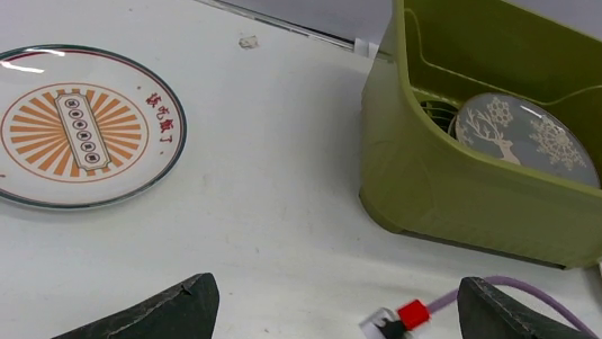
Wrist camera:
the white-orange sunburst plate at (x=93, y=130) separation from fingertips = 403 mm.
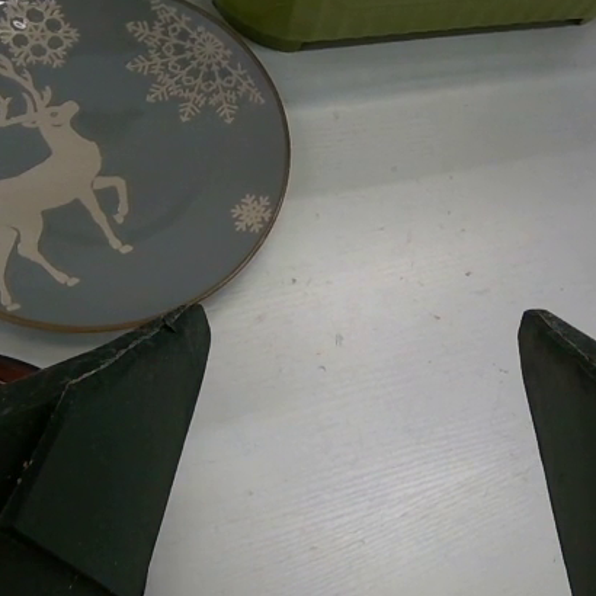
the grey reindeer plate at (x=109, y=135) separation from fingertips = 259 mm.
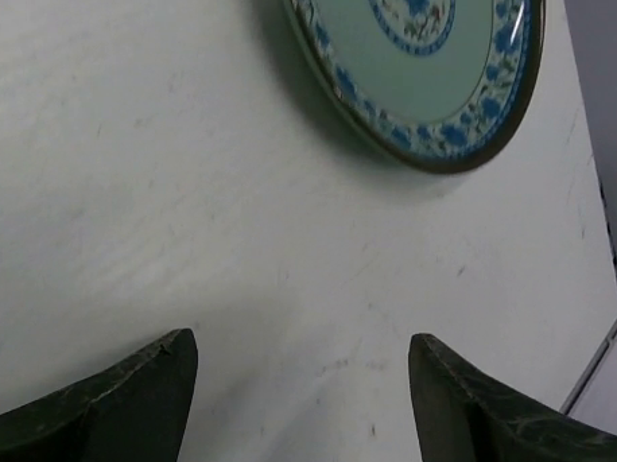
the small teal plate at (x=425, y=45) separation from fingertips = 137 mm.
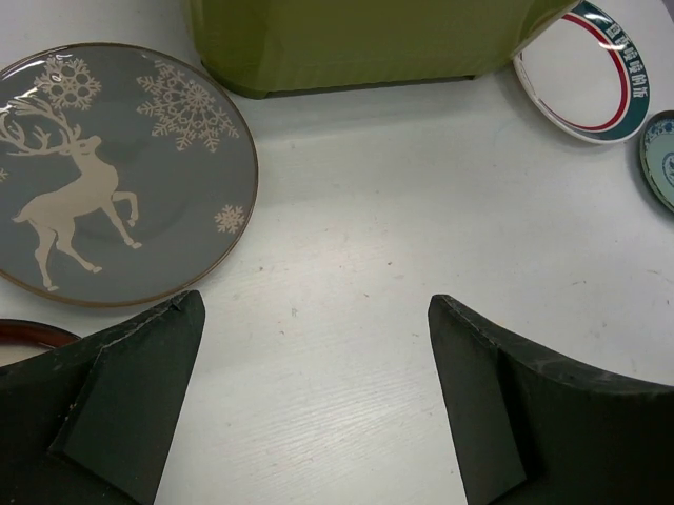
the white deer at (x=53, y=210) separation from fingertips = 257 mm.
